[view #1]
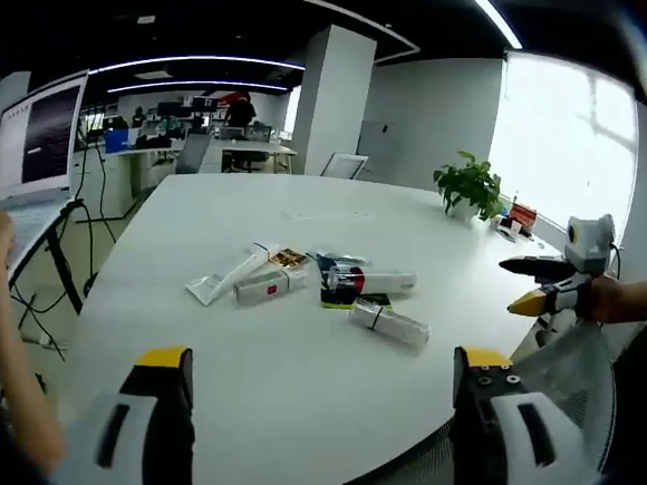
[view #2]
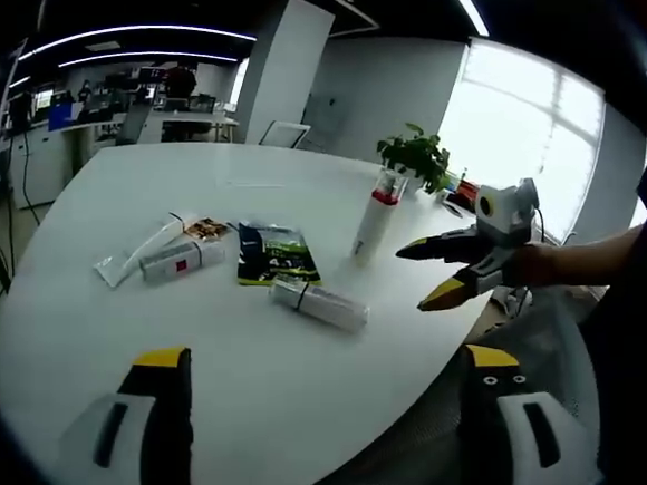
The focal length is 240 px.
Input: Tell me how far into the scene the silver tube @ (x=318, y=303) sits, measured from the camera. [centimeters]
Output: 26.9
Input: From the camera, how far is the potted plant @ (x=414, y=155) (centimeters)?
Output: 96.9
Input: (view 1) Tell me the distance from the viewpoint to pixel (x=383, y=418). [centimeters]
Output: 19.5
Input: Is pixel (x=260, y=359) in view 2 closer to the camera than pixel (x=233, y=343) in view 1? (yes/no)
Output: yes
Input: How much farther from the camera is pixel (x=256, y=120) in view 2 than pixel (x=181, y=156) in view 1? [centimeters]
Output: 74.1
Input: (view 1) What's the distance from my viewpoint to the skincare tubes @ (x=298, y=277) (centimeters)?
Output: 37.7
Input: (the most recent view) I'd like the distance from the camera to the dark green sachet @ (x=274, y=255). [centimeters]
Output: 35.6
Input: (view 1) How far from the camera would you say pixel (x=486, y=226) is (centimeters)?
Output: 105.9
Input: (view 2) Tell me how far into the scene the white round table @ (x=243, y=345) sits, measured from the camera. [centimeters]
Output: 21.6
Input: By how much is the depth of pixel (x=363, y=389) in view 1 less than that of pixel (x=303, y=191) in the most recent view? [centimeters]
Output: 43.1
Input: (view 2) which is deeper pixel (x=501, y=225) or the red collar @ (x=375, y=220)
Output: red collar @ (x=375, y=220)
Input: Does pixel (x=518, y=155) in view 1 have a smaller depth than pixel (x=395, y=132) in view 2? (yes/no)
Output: yes
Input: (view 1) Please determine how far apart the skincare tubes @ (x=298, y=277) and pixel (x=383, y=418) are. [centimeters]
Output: 24.9
